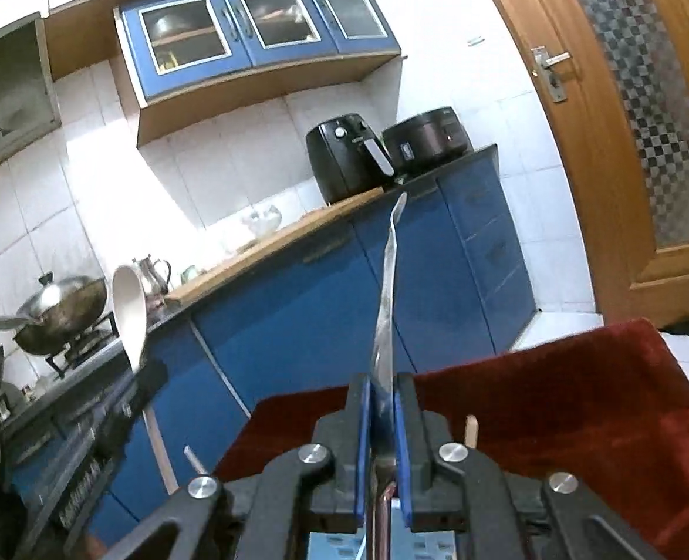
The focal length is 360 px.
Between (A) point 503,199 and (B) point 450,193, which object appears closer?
(B) point 450,193

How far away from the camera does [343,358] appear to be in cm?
89.3

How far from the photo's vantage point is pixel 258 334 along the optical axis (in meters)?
0.772

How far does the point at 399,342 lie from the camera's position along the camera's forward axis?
1003 mm

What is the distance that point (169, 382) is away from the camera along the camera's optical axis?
0.654 meters

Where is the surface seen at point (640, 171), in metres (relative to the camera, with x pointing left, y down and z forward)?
(-0.883, -0.343, 0.778)

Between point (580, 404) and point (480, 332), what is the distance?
3.287 feet

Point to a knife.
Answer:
(387, 284)

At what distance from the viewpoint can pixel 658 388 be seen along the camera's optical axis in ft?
0.712

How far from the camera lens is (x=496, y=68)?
1099 mm

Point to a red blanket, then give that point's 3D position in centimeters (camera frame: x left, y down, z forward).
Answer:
[582, 414], at (-21.3, 12.1, 25.6)

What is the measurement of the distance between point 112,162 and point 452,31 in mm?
1342

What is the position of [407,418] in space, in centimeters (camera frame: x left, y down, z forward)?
(-1.6, 3.8, 9.1)

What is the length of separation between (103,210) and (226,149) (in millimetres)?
504

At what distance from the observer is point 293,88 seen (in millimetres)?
1312

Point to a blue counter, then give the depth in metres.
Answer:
(318,296), 0.860 metres

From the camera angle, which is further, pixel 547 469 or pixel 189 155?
pixel 189 155

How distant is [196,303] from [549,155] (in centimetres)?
126.2

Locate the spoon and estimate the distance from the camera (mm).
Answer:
[130, 317], 192 mm

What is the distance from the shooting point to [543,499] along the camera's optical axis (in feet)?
0.189

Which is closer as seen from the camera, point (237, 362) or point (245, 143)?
point (237, 362)

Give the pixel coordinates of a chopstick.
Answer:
(469, 429)
